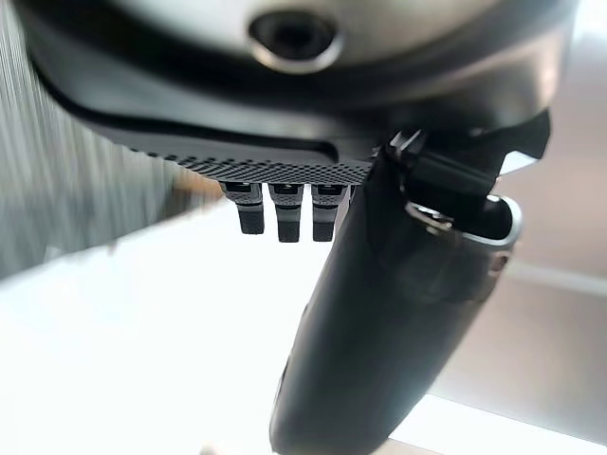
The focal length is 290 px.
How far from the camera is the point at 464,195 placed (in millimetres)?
63

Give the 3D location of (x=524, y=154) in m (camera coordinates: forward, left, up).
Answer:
(0.060, -0.043, 0.017)

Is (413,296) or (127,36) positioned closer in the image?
(127,36)

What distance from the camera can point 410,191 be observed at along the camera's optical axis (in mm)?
62

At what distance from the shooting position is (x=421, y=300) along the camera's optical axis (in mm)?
61

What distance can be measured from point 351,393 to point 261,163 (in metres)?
0.065

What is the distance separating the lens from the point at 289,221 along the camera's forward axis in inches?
6.59

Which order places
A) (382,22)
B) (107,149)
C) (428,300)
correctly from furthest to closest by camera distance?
1. (107,149)
2. (428,300)
3. (382,22)

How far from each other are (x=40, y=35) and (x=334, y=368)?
0.085 m

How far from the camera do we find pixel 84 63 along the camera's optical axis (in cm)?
4.5

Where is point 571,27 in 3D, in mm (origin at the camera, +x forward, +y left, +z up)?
(41, -36, 30)

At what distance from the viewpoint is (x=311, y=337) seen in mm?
80

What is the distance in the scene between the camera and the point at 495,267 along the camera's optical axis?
2.30 inches

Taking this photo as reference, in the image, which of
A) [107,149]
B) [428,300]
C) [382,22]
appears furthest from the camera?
[107,149]

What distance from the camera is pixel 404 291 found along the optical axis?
6.1cm

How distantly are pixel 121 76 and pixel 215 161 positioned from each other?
29 millimetres

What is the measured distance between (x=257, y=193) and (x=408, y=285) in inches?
4.01

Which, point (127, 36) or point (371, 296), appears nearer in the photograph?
point (127, 36)

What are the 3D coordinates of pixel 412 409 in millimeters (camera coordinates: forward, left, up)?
(78, -25, -46)

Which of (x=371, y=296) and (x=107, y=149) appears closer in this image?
(x=371, y=296)

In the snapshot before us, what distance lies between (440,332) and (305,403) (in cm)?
4.6

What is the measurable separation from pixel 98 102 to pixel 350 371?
7.8cm

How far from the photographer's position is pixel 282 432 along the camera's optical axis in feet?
0.310
